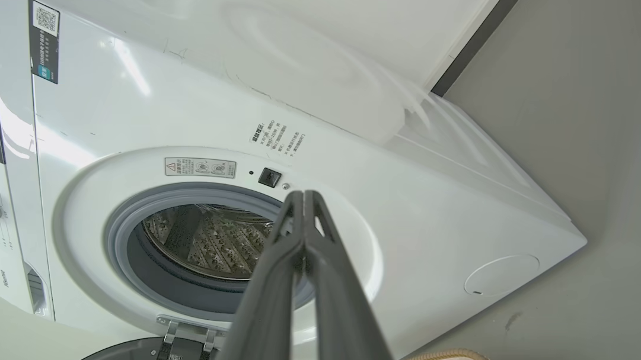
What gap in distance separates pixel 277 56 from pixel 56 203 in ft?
1.11

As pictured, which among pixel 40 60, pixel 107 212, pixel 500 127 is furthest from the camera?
pixel 500 127

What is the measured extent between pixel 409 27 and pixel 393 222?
0.65 metres

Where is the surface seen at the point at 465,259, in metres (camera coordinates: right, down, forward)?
(0.211, 0.116, 0.437)

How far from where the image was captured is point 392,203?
1.170 feet

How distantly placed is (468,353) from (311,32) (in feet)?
2.15

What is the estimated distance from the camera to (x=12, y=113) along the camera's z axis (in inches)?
10.26

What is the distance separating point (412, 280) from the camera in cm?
46.2

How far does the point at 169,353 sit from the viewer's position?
1.688 feet

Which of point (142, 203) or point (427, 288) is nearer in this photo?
point (142, 203)

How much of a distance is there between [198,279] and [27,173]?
1.209ft

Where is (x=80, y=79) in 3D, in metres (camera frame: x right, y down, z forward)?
(-0.217, -0.092, 0.244)

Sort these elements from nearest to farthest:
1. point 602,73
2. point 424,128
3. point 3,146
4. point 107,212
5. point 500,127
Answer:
point 3,146 < point 107,212 < point 424,128 < point 602,73 < point 500,127

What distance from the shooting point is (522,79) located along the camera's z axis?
0.68 metres

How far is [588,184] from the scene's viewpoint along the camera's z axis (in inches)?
19.08

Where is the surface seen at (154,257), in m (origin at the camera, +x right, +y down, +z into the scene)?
(-0.312, 0.145, 0.523)

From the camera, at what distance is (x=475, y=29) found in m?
0.81

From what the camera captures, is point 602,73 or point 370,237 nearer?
point 370,237

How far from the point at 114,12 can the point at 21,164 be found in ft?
0.69

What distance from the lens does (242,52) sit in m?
0.32

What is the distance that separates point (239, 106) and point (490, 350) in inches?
23.13

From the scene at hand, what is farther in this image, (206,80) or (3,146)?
(3,146)

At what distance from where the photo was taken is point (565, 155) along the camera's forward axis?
535 millimetres
